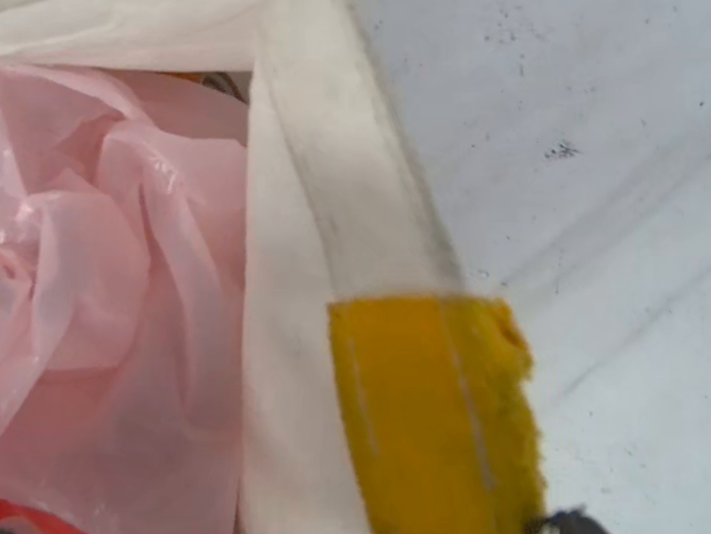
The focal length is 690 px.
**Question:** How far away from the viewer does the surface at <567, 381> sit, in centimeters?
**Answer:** 28 cm

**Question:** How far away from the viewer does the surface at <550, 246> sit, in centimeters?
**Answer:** 29 cm

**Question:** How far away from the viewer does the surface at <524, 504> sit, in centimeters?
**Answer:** 9 cm

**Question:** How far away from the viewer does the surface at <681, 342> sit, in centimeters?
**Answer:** 28 cm

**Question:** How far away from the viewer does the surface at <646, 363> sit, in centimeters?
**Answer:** 28 cm

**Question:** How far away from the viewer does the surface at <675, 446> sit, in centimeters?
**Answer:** 28 cm

